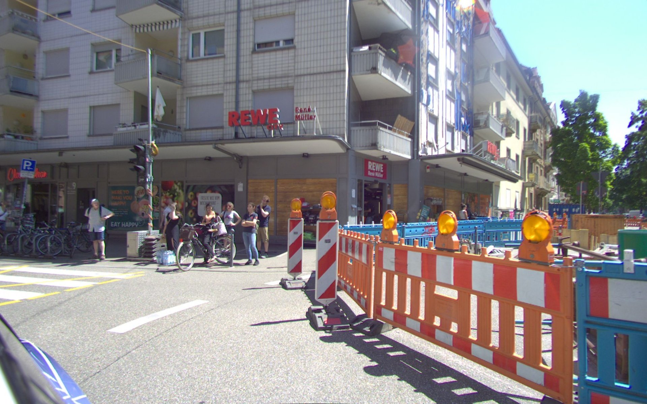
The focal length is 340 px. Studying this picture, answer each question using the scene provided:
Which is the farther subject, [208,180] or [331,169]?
[208,180]

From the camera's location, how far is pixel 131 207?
48.0 feet

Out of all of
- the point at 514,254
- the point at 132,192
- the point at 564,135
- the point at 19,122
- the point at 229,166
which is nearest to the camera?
the point at 514,254

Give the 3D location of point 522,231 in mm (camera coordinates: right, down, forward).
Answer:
(7461, 1073, 12316)

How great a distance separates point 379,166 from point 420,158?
83.8 inches

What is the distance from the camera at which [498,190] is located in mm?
24763

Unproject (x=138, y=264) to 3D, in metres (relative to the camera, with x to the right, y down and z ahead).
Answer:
(-4.98, 1.70, 9.29)

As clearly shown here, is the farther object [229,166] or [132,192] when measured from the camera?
[132,192]

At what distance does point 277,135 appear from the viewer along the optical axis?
11.0m

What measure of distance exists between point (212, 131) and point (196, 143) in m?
1.84

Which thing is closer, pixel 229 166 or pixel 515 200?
pixel 229 166

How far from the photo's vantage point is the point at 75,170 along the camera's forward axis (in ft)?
51.1

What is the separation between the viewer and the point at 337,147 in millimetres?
11271

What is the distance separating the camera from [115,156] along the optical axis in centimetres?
1368

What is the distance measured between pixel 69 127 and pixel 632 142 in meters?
86.8

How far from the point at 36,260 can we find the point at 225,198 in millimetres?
6075

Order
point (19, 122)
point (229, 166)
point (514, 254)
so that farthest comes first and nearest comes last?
point (19, 122) > point (229, 166) > point (514, 254)

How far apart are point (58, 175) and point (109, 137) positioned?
388cm

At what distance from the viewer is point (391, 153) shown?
498 inches

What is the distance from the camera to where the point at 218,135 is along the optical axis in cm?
1309

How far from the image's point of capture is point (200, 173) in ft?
45.1

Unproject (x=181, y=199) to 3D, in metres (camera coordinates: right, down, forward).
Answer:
(-5.72, -0.07, 13.98)

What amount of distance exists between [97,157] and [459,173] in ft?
56.7
